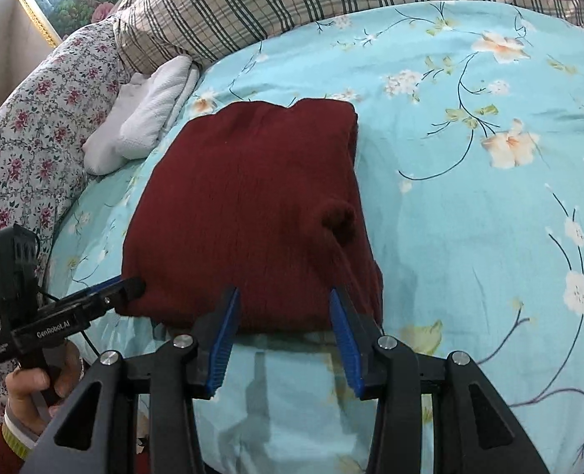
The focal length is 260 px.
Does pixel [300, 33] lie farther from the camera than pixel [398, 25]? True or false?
true
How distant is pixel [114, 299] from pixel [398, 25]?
574 millimeters
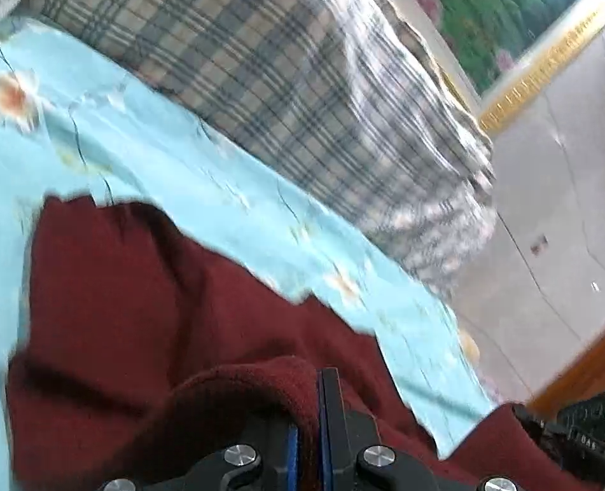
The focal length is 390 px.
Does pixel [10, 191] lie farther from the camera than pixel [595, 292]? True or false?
false
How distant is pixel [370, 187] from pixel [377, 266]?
175 millimeters
